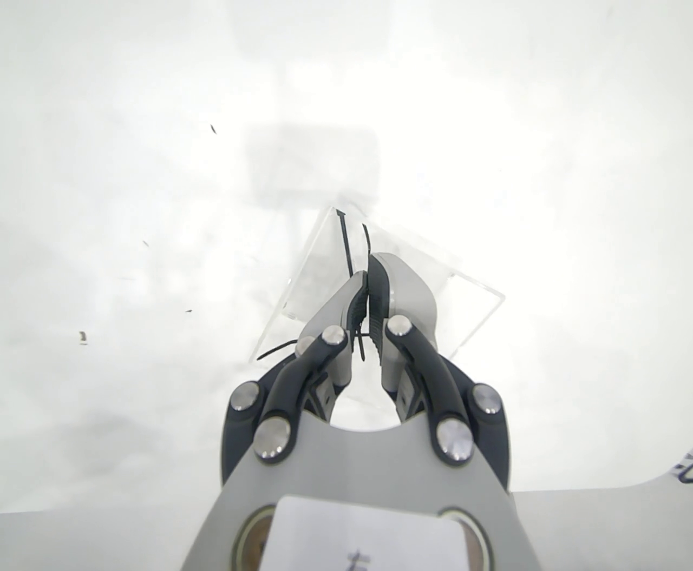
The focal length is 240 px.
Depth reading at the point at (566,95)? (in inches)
approximately 4.6 inches

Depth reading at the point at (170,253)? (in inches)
approximately 5.6 inches

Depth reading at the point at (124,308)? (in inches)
approximately 6.1 inches

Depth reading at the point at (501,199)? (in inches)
approximately 5.3 inches

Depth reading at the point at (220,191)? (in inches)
approximately 5.1 inches

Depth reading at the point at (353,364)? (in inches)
approximately 7.2 inches

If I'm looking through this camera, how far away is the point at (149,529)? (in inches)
approximately 10.6 inches

